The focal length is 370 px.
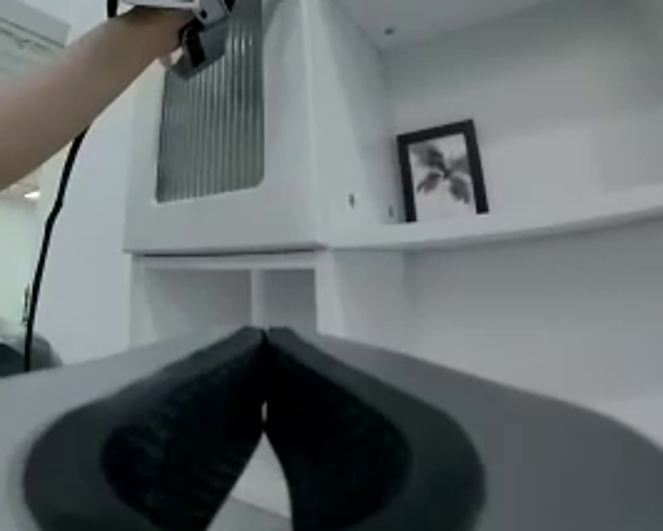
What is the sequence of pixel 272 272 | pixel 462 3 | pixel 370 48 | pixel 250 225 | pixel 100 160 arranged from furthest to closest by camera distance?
pixel 100 160 > pixel 272 272 > pixel 370 48 > pixel 462 3 > pixel 250 225

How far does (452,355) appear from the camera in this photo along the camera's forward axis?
0.538 m

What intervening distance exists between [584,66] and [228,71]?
0.470m

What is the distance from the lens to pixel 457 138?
0.499m

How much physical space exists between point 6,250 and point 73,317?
5.238m

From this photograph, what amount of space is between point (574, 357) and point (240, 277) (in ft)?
1.628

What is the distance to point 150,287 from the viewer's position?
0.475m

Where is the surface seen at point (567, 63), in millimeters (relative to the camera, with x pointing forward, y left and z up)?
(429, -331, 245)

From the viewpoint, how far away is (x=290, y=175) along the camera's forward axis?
337 mm

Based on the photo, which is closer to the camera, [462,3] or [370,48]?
[462,3]

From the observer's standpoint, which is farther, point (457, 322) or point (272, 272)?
point (272, 272)

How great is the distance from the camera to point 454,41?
0.488m

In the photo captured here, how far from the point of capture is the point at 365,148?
430 mm

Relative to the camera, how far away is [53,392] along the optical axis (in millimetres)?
68

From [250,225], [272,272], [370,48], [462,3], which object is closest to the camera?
[250,225]

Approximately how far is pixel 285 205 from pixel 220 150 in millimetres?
117

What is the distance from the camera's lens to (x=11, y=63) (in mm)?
1700

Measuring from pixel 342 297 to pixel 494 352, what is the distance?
275 mm

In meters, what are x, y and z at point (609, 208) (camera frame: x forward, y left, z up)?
(0.253, -0.204, 0.029)

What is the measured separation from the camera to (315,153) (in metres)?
0.326

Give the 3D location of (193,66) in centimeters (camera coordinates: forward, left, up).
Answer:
(33.1, 14.1, 20.1)

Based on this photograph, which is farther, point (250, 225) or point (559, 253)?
point (559, 253)

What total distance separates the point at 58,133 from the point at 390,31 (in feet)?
1.516
